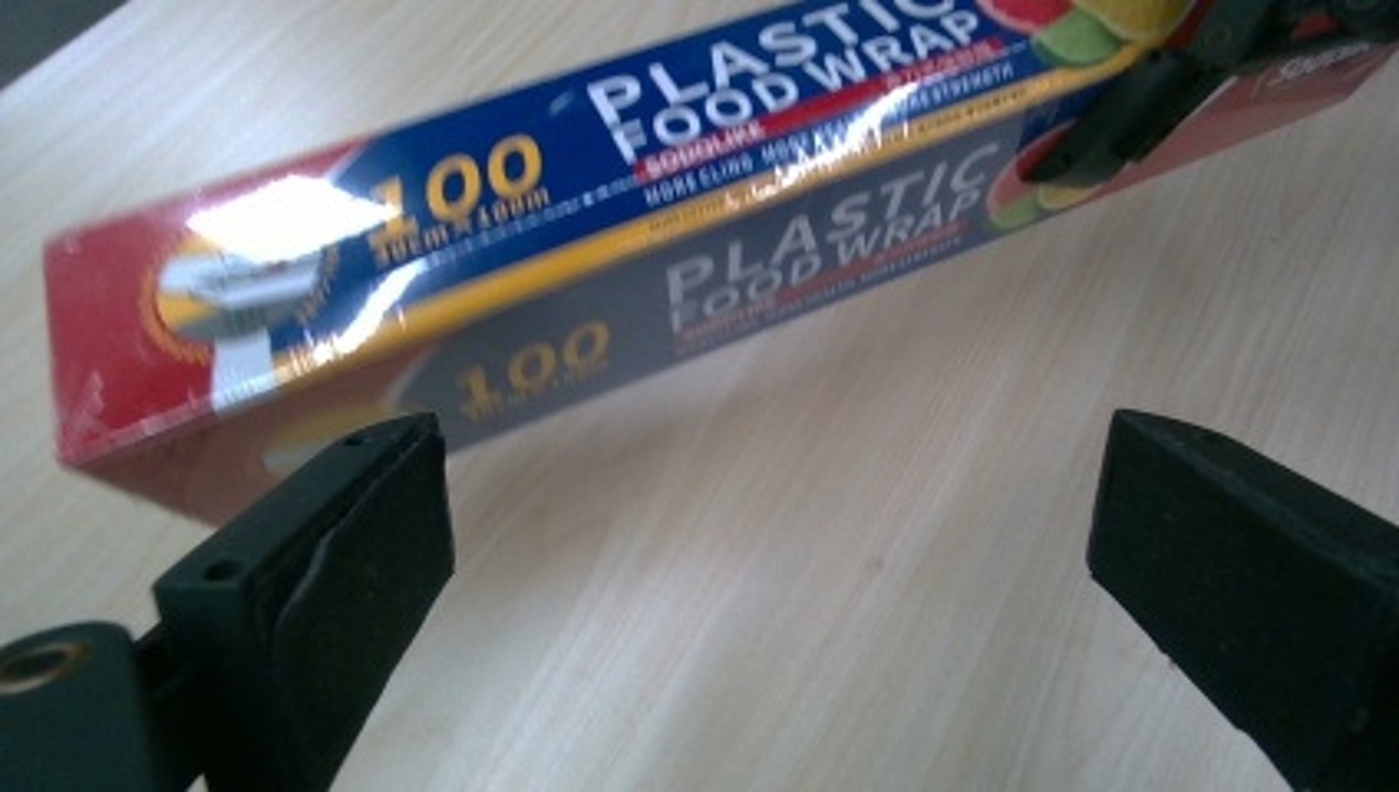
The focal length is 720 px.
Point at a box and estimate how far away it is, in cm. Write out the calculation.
Location: (506, 255)
Edge pixels: (57, 403), (1127, 68)
Apparent span = √((1127 - 57)² + (403 - 68)²) = 1121 px
Actual span ≈ 22.7 cm
Depth = focal length · actual span / apparent span = 720 · 22.7 / 1121 = 14.6 cm
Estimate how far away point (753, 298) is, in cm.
17.5
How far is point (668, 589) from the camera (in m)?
0.24
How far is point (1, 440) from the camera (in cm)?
26.1
